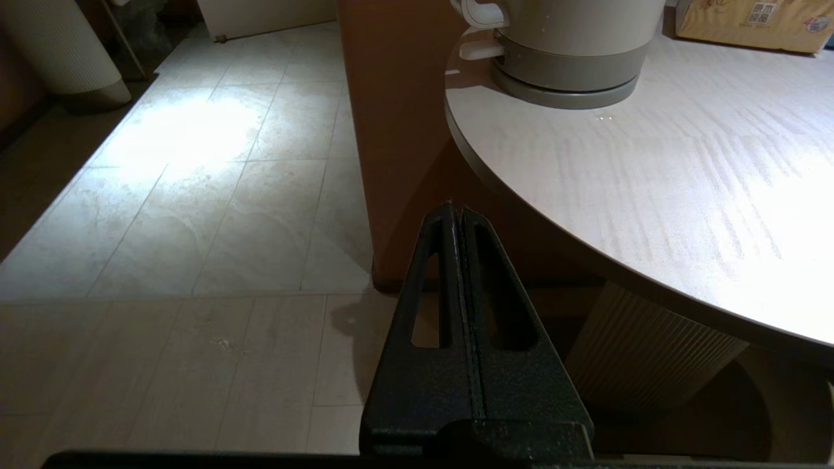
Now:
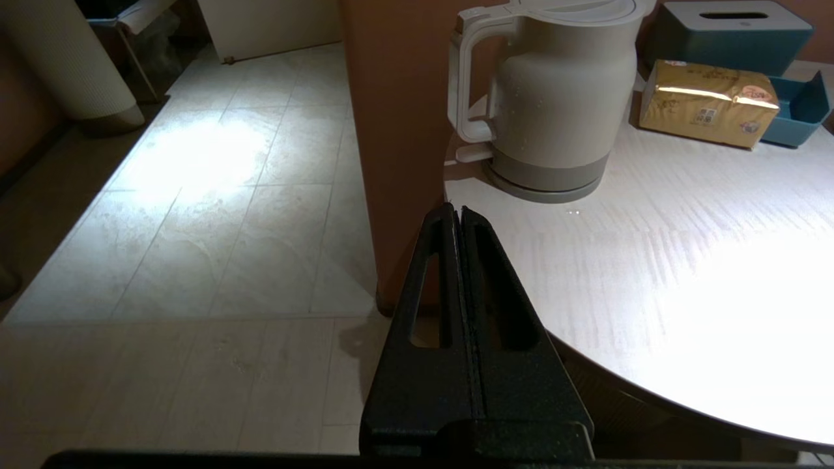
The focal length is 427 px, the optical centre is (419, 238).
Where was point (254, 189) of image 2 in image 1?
[244, 165]
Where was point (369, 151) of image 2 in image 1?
[361, 97]
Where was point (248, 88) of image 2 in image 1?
[240, 66]
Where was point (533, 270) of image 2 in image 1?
[560, 176]
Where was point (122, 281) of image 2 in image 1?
[101, 258]
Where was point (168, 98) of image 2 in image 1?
[156, 75]
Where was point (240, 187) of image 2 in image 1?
[229, 163]
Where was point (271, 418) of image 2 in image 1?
[257, 400]
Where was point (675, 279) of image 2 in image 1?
[743, 184]
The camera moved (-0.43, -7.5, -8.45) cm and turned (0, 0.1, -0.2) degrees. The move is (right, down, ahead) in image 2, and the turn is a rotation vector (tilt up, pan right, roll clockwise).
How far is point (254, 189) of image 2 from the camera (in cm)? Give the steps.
Same point in image 1: (244, 165)
Lens distortion: small
Corrected for the turn = (244, 165) rotated by (0, -0.1, 0.2) degrees = (243, 164)
Disparity in y = 164 − 189 = -25 px
Pixels from centre = 164 − 238 = -74 px
Depth = (focal length × move down − pixels from centre × move ahead) ÷ disparity = (427 × (-7.5) − (-74) × (-8.45)) ÷ (-25) = (-3202.5 − 625.3) ÷ (-25) = -3827.8 ÷ (-25) = 153.1 cm
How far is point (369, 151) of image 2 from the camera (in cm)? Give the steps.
Same point in image 1: (361, 97)
Lens distortion: small
Corrected for the turn = (361, 97) rotated by (0, -0.1, 0.2) degrees = (361, 97)
Disparity in y = 97 − 151 = -54 px
Pixels from centre = 97 − 238 = -141 px
Depth = (focal length × move down − pixels from centre × move ahead) ÷ disparity = (427 × (-7.5) − (-141) × (-8.45)) ÷ (-54) = (-3202.5 − 1191.45) ÷ (-54) = -4393.95 ÷ (-54) = 81.4 cm
